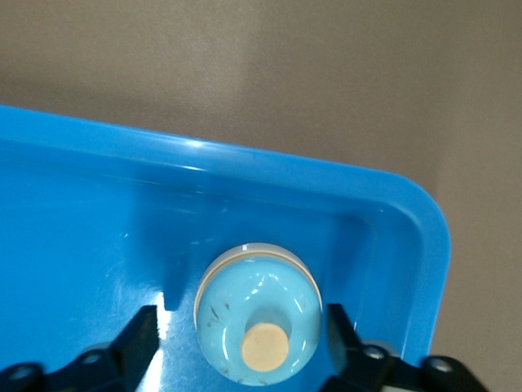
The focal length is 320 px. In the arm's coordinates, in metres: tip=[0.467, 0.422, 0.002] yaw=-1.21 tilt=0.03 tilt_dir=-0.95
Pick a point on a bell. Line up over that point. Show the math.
Bell: at (257, 314)
Where the gripper would land: (242, 312)
Gap right in the image ~ 0.007 m
Gap up in the image ~ 0.013 m
Image right, in the arm's axes = (cos(yaw), sin(yaw)) = (cos(-1.21), sin(-1.21)) = (0.353, -0.936)
Image up, in the arm's axes = (-sin(yaw), cos(yaw)) = (0.936, 0.353)
Move = gap right * image right + gap up * image up = 0.007 * (0.353, -0.936) + 0.013 * (0.936, 0.353) = (0.015, -0.002) m
Target = tip + move = (0.467, 0.422) + (0.015, -0.002) = (0.482, 0.420) m
Length of the move = sqrt(0.015**2 + (-0.002)**2) = 0.015 m
Lined up to begin with (within 0.02 m)? 0.015 < 0.02, so yes
